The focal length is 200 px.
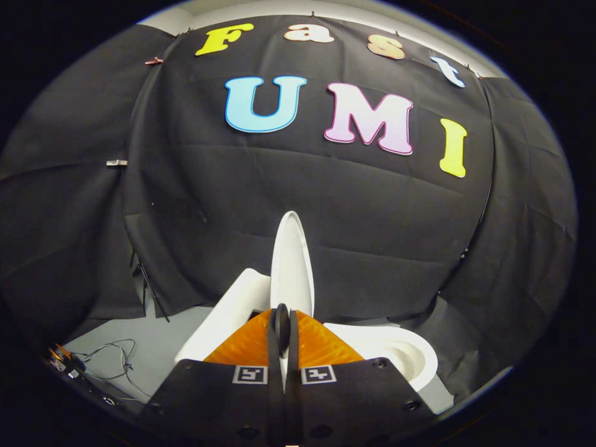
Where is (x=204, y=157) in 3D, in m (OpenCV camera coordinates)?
(-0.403, -0.334, 0.760)

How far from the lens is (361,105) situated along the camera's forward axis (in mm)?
651

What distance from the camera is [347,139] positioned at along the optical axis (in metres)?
0.708

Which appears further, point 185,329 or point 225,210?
point 185,329

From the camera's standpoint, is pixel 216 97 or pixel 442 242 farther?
pixel 442 242

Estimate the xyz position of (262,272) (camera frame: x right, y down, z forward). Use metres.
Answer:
(-0.170, 0.277, 0.944)

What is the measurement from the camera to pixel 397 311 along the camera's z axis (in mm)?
979

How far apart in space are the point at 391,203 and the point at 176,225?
102.7 cm

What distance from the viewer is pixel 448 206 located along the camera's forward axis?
74.8 cm

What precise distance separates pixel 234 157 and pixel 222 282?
29.39 inches

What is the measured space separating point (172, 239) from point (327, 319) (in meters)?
1.019

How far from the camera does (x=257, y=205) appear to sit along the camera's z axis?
0.826 meters

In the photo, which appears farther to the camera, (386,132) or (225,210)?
(225,210)

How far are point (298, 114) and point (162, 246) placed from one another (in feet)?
3.467

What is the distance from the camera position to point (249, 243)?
89.2cm

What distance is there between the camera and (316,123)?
2.276ft

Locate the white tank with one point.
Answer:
(231, 310)

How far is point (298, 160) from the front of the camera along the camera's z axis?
75.1 centimetres

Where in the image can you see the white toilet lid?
(292, 267)
